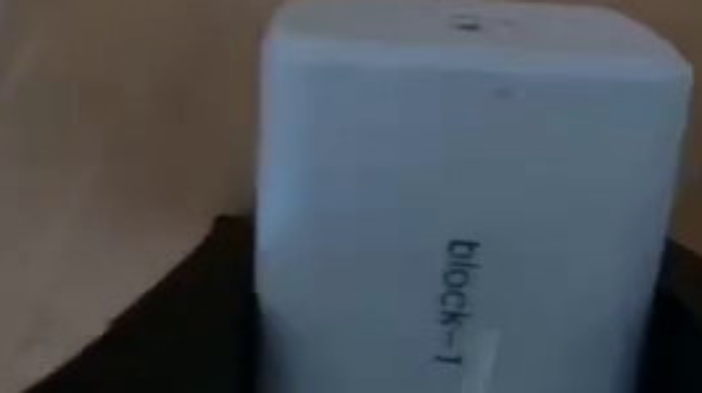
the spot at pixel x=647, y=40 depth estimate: 8.3cm
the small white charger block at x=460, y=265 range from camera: 8.2cm
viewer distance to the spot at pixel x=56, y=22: 9.9cm
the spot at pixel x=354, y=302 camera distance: 8.3cm
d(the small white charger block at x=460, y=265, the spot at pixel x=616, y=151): 1.8cm
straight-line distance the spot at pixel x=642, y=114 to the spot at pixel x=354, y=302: 3.2cm
